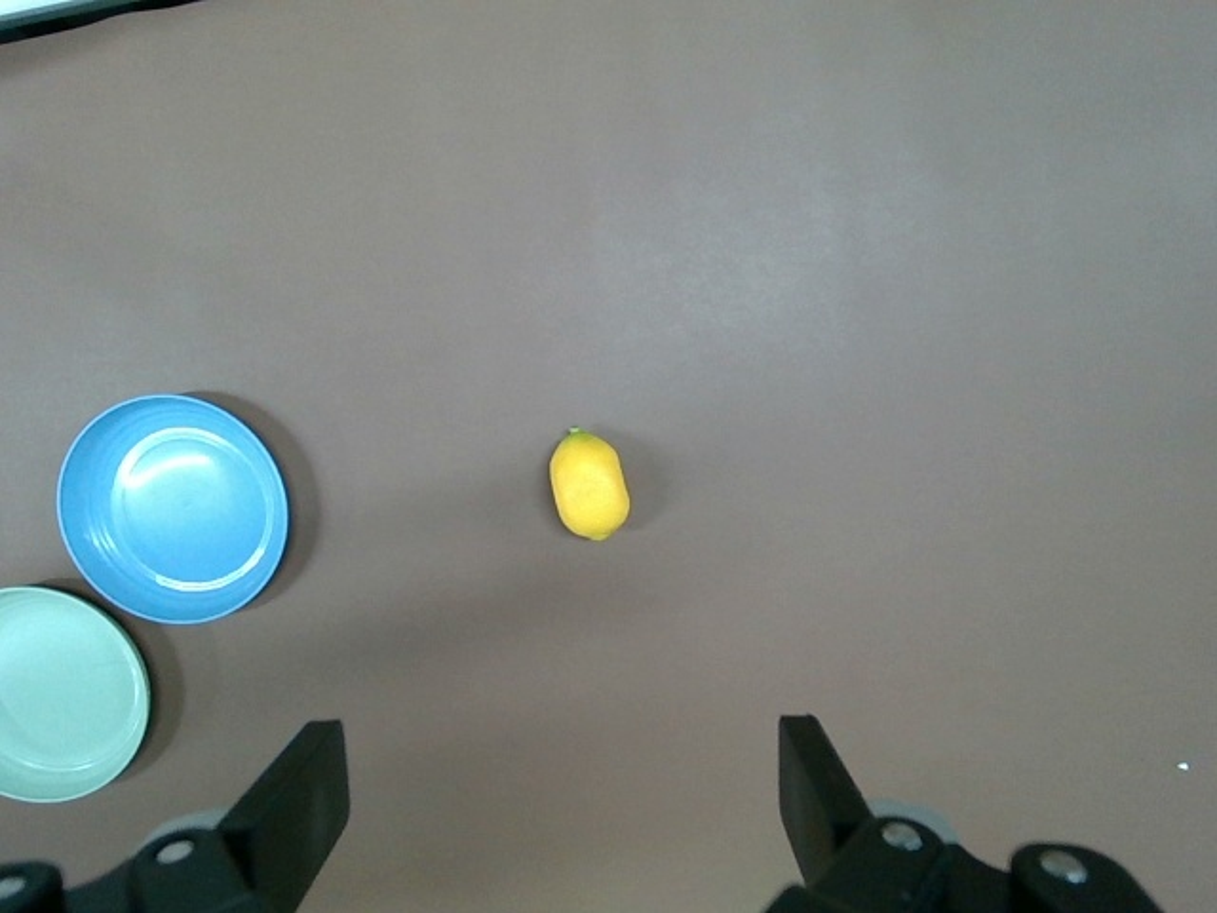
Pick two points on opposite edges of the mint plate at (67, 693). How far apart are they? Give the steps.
Physical size: about 18.4 cm
Edges: (76, 596), (76, 799)
Apparent size = 799 - 596 = 203 px
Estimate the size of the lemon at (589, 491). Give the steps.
Physical size: about 9.2 cm
Edges: (574, 428), (602, 540)
Apparent size = sqrt((602 - 574)^2 + (540 - 428)^2) = 115 px
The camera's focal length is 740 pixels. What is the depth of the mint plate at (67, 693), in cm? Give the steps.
Depth = focal length * physical size / apparent size = 740 * 18.4 / 203 = 67.1 cm
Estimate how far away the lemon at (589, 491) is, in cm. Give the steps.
Depth = focal length * physical size / apparent size = 740 * 9.2 / 115 = 59.2 cm
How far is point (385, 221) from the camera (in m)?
0.607
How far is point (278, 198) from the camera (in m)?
0.608
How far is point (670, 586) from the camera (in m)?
0.636
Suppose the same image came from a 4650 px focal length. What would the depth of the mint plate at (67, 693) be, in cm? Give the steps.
Depth = focal length * physical size / apparent size = 4650 * 18.4 / 203 = 421.5 cm
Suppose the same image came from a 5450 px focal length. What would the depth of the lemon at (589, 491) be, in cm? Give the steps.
Depth = focal length * physical size / apparent size = 5450 * 9.2 / 115 = 436.0 cm
